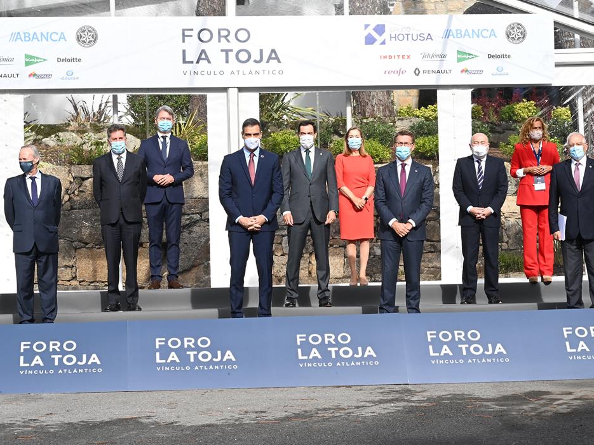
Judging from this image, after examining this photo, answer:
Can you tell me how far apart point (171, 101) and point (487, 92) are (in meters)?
3.40

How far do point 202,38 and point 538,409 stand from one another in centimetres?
611

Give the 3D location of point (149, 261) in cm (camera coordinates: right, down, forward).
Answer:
(-140, 37, 999)

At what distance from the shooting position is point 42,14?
35.9 ft

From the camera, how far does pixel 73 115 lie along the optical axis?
11.1 m

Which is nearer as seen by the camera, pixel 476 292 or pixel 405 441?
pixel 405 441

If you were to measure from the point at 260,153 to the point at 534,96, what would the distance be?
397 cm

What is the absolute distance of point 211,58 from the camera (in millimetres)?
10967

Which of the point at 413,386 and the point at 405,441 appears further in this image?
the point at 413,386

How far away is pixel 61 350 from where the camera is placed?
7308 mm

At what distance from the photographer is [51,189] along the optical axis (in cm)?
892

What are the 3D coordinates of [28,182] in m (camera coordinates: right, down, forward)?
(-2.28, -0.34, 8.92)

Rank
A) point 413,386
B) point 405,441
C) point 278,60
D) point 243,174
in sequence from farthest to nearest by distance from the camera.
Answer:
point 278,60, point 243,174, point 413,386, point 405,441

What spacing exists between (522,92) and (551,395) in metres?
5.35

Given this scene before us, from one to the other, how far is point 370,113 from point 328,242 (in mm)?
2424

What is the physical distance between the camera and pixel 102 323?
24.2ft

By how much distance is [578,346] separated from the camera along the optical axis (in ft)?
24.6

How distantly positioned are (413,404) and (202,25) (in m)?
5.71

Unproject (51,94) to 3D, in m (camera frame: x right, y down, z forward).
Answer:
(-2.57, -1.34, 11.00)

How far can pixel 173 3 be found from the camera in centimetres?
1114

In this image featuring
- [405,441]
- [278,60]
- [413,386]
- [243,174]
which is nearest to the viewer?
[405,441]

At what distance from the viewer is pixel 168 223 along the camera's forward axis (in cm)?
962
